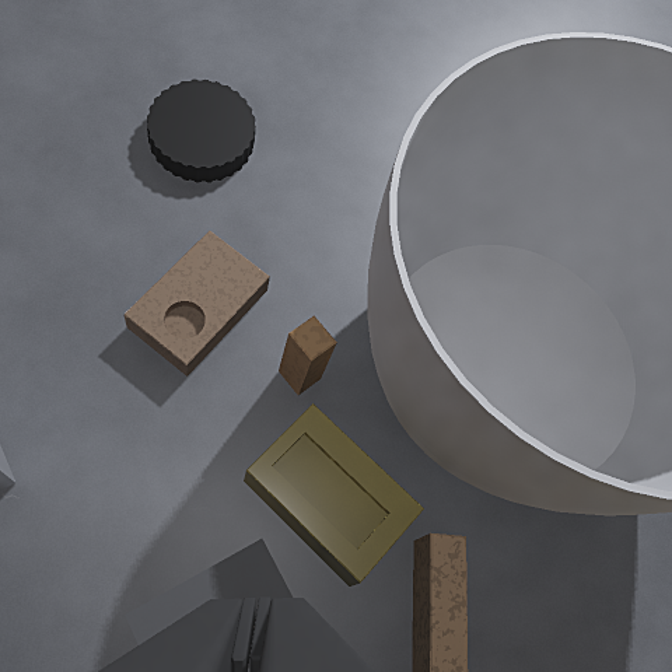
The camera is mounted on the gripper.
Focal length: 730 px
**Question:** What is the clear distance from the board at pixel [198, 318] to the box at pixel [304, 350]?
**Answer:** 3.2cm

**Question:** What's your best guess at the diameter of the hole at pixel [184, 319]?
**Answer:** 2.0cm

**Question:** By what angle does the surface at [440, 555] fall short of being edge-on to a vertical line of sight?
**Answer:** 89 degrees

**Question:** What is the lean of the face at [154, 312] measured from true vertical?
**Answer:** 90 degrees

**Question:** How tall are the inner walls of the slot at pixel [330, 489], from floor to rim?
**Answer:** 0.4cm

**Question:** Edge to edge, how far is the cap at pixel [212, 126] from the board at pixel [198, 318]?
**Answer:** 3.9cm

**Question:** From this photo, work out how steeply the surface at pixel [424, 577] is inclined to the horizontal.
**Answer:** 89 degrees

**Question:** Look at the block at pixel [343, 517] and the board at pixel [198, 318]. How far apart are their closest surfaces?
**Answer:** 5.6cm

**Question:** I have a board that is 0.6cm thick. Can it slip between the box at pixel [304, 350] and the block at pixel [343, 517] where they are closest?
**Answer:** Yes

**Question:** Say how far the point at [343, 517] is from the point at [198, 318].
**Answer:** 11.9cm

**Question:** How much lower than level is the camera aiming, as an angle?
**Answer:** 66 degrees

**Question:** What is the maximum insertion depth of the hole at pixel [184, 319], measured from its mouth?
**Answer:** 0.6cm

